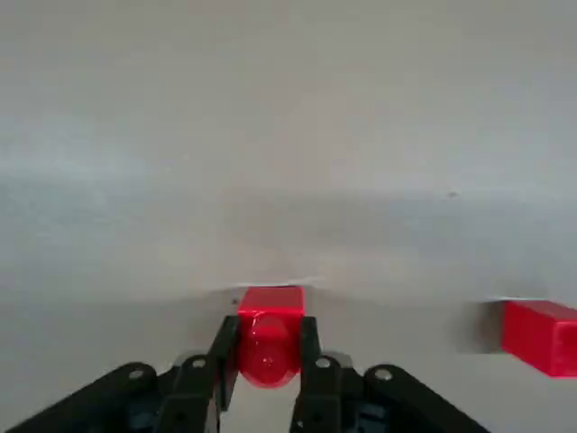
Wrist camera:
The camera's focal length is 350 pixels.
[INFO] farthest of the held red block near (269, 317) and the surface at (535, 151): the surface at (535, 151)
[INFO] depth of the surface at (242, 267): 19 centimetres
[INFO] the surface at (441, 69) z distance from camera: 19 centimetres
